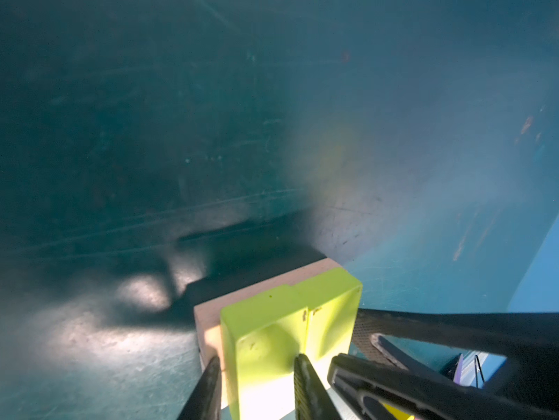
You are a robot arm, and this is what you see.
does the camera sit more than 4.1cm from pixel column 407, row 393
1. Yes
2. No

1.

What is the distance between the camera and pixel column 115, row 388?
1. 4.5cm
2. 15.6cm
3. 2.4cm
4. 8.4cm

4.

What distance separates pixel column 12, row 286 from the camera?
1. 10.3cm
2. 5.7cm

2.

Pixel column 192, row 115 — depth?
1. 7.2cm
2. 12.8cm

1.

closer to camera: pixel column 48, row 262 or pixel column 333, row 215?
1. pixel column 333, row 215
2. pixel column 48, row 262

2.

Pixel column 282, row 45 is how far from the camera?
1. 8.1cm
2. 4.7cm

1.

